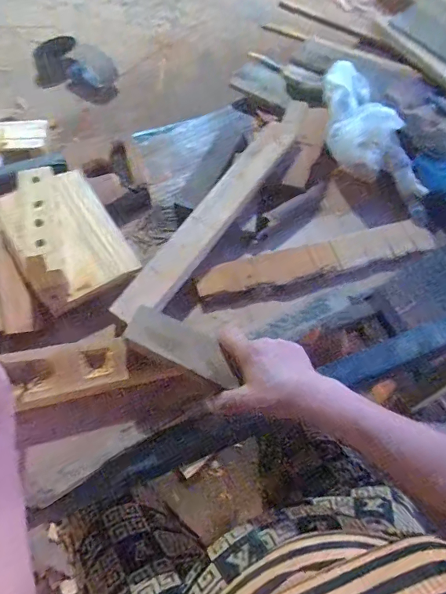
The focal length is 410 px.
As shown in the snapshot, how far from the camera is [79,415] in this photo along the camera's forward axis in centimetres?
44.0

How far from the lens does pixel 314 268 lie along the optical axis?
54.0 cm

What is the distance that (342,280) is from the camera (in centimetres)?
53.6

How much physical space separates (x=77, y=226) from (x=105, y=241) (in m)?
0.044

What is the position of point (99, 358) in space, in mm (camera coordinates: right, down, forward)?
(-139, 69, 460)

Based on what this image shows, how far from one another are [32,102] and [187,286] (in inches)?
79.85

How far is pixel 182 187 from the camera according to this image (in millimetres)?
613

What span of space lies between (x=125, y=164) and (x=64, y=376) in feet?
1.124

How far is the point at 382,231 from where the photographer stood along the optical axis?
559 millimetres

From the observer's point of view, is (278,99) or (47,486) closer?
(47,486)

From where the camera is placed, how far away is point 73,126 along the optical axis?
2.022m

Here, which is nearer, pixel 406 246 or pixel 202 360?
pixel 202 360

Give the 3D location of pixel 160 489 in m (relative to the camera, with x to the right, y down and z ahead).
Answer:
(-0.089, 0.276, 0.587)

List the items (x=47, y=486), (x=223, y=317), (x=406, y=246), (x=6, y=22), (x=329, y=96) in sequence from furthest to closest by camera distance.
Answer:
1. (x=6, y=22)
2. (x=329, y=96)
3. (x=406, y=246)
4. (x=223, y=317)
5. (x=47, y=486)

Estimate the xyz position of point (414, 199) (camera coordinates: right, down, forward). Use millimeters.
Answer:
(270, -138, 577)

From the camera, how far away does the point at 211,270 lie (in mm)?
532

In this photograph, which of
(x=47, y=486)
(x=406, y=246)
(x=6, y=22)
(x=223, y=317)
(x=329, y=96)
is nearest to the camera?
(x=47, y=486)

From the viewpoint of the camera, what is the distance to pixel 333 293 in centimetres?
53.1

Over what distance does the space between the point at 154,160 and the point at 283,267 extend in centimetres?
30.4

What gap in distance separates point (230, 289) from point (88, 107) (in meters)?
1.812

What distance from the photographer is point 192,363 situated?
1.396 feet

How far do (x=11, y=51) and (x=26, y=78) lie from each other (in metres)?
0.128

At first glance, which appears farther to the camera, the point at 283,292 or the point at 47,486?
the point at 283,292
